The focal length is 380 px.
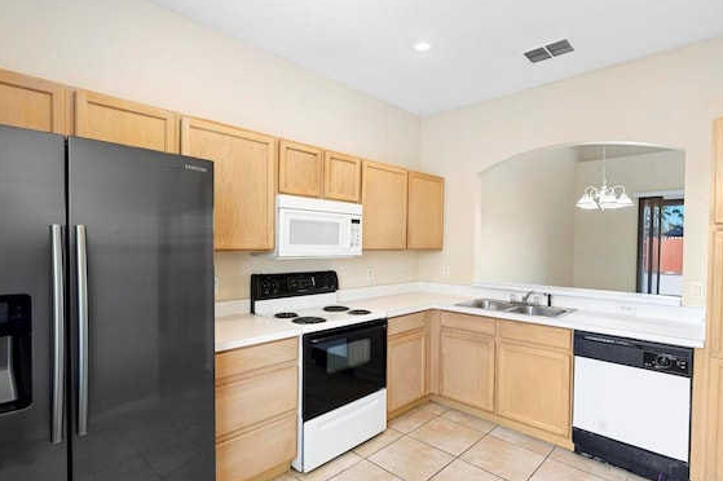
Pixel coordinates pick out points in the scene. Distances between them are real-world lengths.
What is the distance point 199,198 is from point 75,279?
0.58 m

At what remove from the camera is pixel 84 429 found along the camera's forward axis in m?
1.43

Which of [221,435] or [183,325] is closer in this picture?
[183,325]

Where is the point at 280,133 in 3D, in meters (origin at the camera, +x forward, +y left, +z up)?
(3.02, 0.63, 0.82)

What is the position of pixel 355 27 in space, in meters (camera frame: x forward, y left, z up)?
(2.53, 0.04, 1.38)

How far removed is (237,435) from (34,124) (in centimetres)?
180

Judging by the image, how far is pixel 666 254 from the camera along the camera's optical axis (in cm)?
517

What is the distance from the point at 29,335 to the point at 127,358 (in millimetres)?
320

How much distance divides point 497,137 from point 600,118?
0.88m

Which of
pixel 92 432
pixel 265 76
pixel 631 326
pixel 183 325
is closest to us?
pixel 92 432

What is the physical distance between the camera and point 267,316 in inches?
109

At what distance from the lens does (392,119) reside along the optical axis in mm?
3974

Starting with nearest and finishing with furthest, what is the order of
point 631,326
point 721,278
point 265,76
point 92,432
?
point 92,432, point 721,278, point 631,326, point 265,76

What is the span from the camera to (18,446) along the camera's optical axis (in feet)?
4.29

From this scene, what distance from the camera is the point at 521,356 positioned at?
2.83 metres

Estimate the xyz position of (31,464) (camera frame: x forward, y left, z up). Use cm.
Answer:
(133, 112, -77)

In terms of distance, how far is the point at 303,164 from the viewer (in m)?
2.80

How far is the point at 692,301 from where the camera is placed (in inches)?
99.9

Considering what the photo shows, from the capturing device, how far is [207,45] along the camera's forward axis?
262 cm

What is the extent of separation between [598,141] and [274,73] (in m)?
2.61

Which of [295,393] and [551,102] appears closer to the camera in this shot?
[295,393]

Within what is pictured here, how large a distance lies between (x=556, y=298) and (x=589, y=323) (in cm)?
75

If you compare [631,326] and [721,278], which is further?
[631,326]
